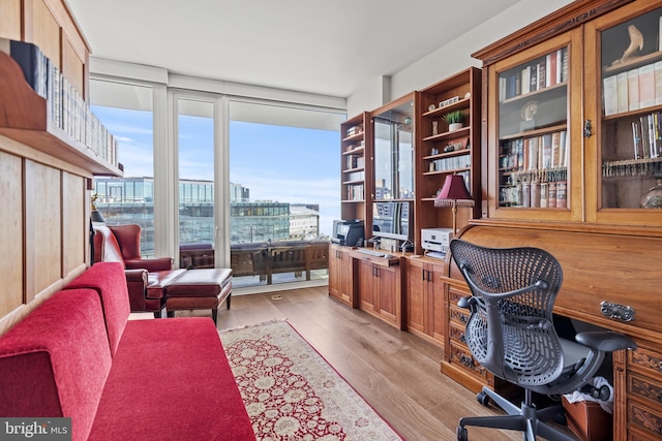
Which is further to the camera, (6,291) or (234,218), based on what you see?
(234,218)

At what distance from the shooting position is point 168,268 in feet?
12.5

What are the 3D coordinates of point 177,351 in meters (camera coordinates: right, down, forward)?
(-0.79, 0.67, 1.72)

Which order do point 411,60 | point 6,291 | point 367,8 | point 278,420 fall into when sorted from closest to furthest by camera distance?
point 6,291 < point 278,420 < point 367,8 < point 411,60

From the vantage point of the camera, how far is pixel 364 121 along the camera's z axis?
4.07 m

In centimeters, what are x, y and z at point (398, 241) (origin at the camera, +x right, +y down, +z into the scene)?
(72, 22, 357)

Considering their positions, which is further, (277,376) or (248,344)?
(248,344)

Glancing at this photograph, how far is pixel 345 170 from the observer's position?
4.62 metres

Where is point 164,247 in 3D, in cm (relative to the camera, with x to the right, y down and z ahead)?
(-206, 33, 416)

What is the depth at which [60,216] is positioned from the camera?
153 centimetres

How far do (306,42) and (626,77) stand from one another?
2630 mm

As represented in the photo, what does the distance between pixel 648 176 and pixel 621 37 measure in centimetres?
70

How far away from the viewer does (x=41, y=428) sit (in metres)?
0.86

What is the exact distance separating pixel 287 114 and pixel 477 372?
4.10 metres

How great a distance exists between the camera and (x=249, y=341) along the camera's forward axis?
2.95 m

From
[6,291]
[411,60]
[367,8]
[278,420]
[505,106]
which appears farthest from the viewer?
[411,60]

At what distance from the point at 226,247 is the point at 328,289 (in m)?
1.54

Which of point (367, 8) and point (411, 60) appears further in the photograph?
point (411, 60)

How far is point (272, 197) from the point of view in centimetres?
486

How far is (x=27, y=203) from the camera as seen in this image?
46.6 inches

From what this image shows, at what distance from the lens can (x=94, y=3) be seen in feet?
8.92

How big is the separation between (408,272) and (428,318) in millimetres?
470

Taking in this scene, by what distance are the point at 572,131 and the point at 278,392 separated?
2.32 metres
